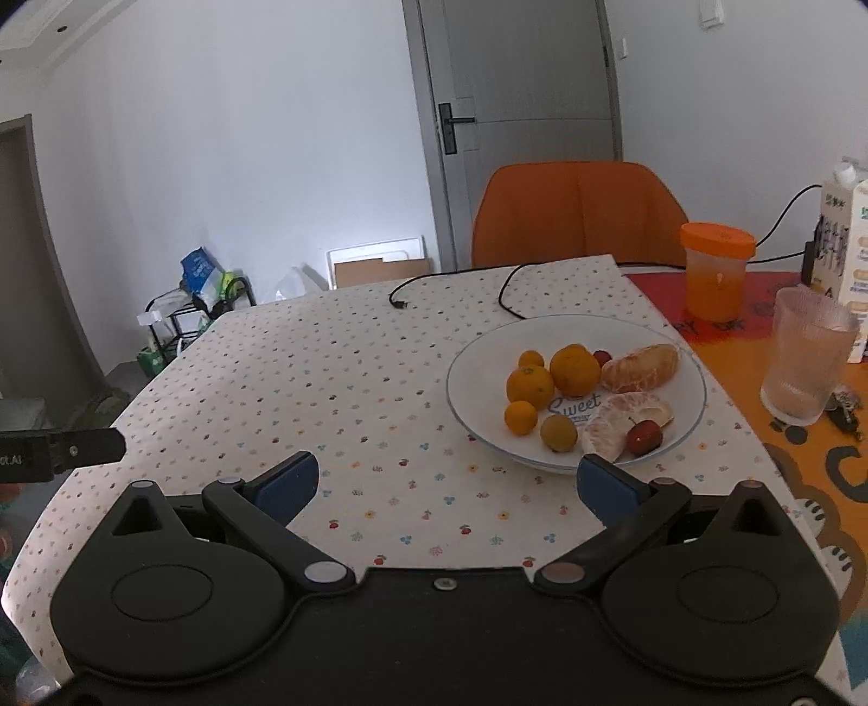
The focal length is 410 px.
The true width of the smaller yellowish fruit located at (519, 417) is 2.5 cm.
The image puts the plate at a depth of 34.1 cm.
